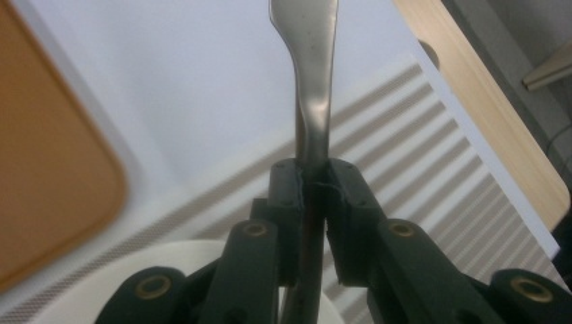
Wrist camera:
4 cm — is the metal utensil at (310,74) closer than that to the camera? Return a boolean. -> false
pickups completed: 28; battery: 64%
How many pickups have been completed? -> 28 pickups
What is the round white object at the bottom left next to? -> the black gripper
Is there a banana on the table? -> no
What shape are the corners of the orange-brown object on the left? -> The corner that can be seen is rounded.
How far away from the viewer does point (165,69) sit, in cm? -> around 24 cm
Let me know the depth of point (359,158). [cm] -> around 27 cm
